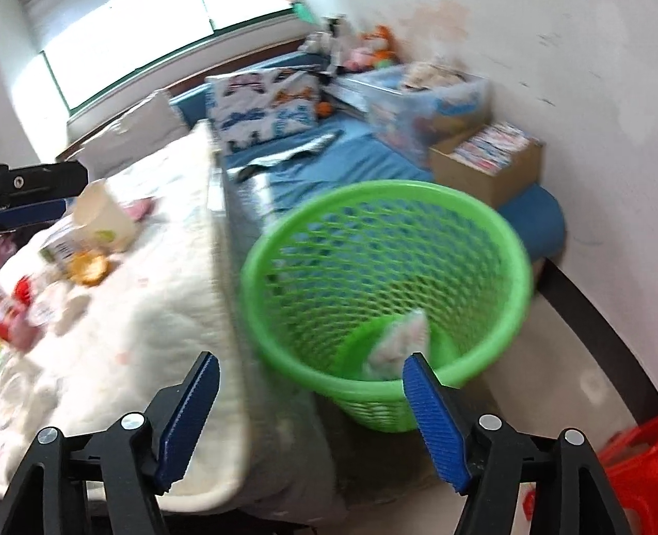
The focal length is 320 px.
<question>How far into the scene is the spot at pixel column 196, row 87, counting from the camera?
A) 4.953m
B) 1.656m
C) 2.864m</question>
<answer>B) 1.656m</answer>
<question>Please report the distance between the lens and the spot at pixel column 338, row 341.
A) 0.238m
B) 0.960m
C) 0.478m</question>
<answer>C) 0.478m</answer>
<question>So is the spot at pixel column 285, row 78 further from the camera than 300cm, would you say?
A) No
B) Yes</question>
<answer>A) No</answer>
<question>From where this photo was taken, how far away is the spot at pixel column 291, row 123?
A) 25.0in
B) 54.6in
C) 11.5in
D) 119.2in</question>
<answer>B) 54.6in</answer>
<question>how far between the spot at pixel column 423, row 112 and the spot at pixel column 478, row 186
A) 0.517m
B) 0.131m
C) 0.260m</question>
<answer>C) 0.260m</answer>
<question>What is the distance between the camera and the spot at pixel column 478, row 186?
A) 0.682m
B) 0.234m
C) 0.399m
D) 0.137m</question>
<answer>A) 0.682m</answer>
